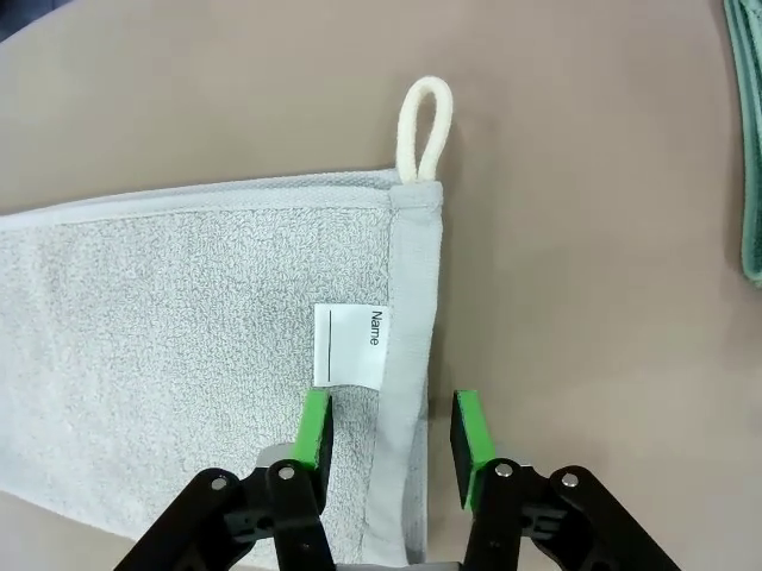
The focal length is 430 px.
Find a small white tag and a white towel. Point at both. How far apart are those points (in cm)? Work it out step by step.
Small white tag: pixel (350, 332), depth ≈ 15.5 cm
White towel: pixel (157, 306), depth ≈ 16.2 cm
Gap across the image ≈ 8.1 cm
Depth gap = 16.2 - 15.5 = 0.7 cm
Straight-line distance = sqrt(gap across the image^2 + depth gap^2) = sqrt(8.1^2 + 0.7^2) = 8.1 cm
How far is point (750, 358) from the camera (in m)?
0.150
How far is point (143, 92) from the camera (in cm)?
14.5
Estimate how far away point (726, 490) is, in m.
0.166
